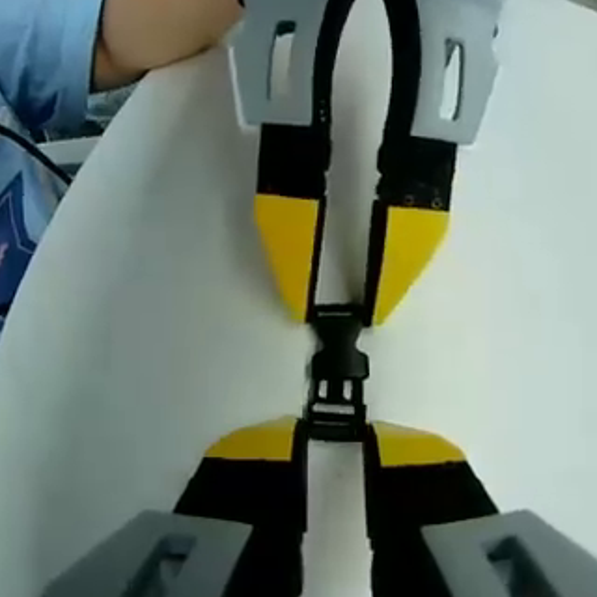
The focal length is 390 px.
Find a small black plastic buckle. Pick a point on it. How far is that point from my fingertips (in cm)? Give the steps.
Where the fingertips would meet: pixel (370, 413), depth: about 12.8 cm
Small black plastic buckle: pixel (333, 413), depth: about 12.7 cm
Ahead = object depth - fingertip depth = 12.7 - 12.8 = -0.1 cm
Right of the fingertips: about -1.3 cm
Down from the fingertips: about -0.1 cm
Straight-line distance = sqrt(ahead^2 + right^2 + down^2) = sqrt((-0.1)^2 + (-1.3)^2 + (-0.1)^2) = 1.3 cm
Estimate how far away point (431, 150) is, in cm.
11.6
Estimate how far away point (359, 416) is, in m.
0.126
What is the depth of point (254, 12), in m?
0.099
